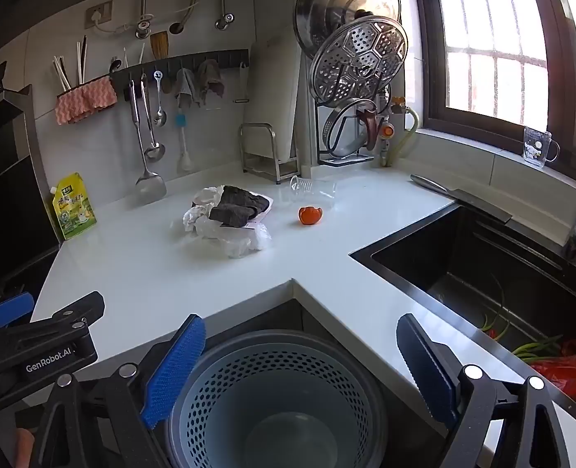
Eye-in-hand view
A string stretched from the spot at pixel (316, 394) to the spot at pixel (336, 275) would measure 0.22 m.
From the lens, the spot at pixel (460, 150) is about 0.58 m away.
From the camera's viewpoint, the farther of the spot at pixel (355, 393) and the spot at pixel (316, 394) is the spot at pixel (316, 394).
